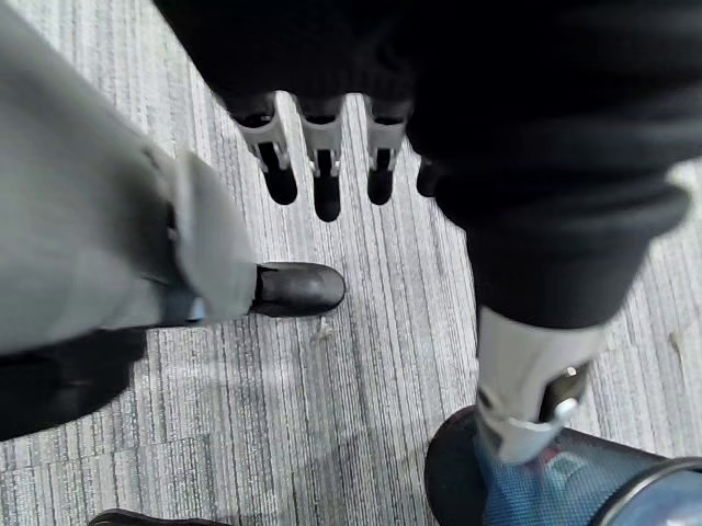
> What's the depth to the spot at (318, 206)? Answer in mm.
184
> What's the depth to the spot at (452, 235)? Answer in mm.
478
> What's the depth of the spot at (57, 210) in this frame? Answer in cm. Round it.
7
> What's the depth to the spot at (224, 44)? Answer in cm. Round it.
6
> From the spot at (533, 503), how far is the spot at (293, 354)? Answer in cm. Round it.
28
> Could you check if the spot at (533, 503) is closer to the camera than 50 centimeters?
yes
